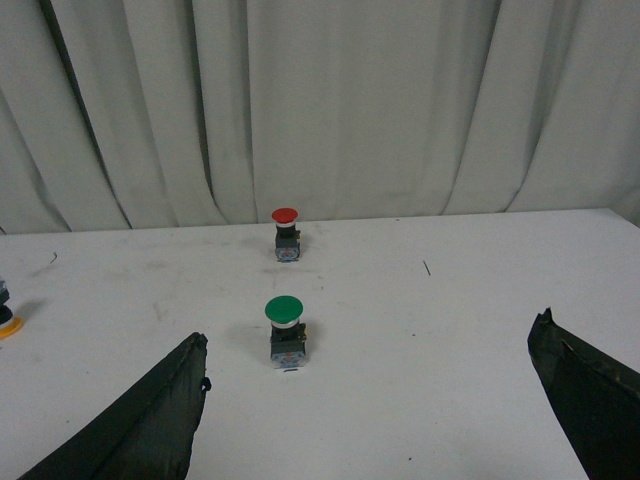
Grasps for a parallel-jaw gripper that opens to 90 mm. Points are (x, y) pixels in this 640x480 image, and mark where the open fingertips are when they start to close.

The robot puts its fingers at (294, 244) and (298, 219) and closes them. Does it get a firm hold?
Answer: Yes

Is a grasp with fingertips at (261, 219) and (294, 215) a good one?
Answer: No

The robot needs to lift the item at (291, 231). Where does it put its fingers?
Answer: [[267, 232], [304, 230]]

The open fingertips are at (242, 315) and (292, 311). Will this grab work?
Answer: No

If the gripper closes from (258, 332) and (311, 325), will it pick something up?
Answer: Yes

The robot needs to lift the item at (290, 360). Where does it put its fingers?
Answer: [[257, 330], [313, 328]]

